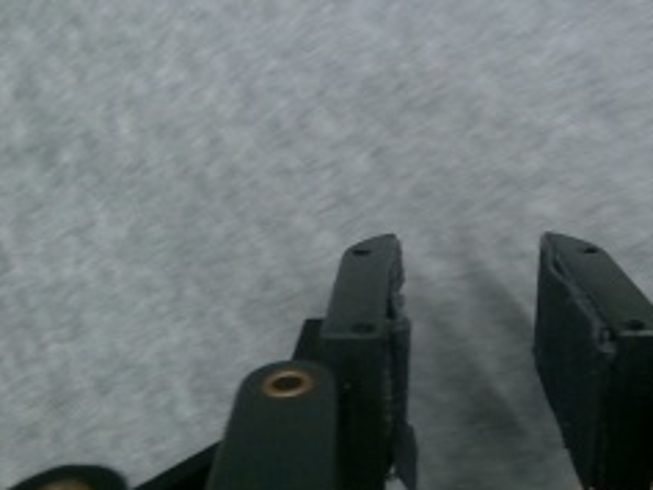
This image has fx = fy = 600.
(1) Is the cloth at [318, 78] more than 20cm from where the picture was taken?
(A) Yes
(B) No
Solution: (B)
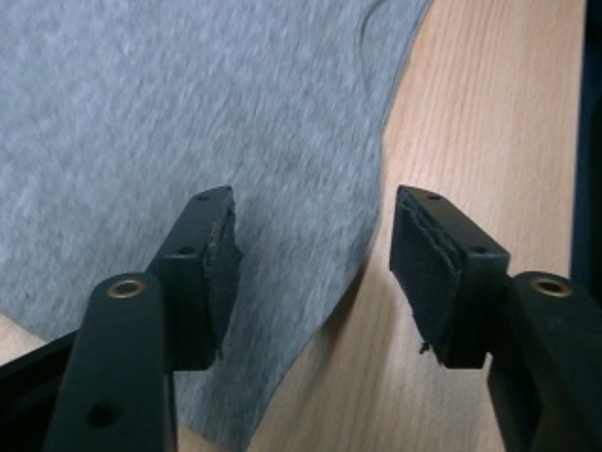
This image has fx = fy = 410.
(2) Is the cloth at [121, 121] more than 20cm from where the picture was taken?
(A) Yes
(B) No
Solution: (B)
